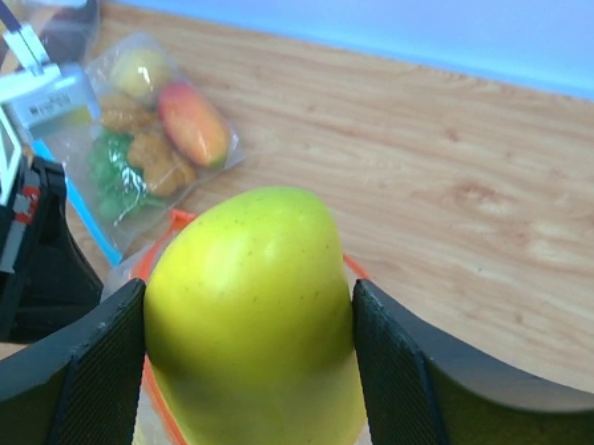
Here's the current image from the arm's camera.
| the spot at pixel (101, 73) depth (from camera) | 53 centimetres |
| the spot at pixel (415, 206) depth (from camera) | 50 centimetres |
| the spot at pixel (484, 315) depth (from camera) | 44 centimetres |
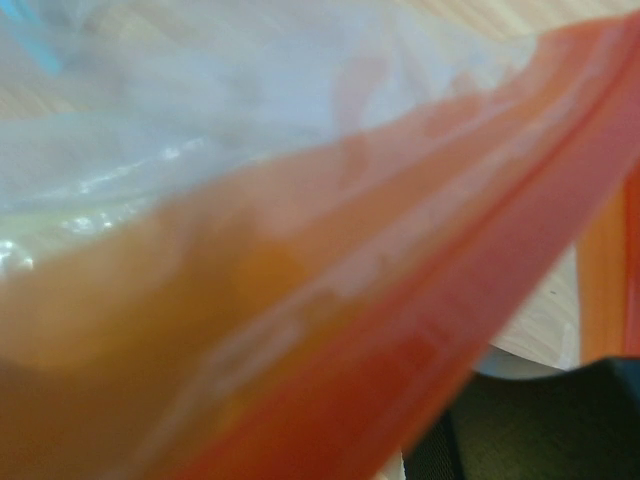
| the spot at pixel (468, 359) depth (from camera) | 8 centimetres |
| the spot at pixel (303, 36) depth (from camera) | 15 centimetres |
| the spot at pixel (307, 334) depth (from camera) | 17 centimetres |
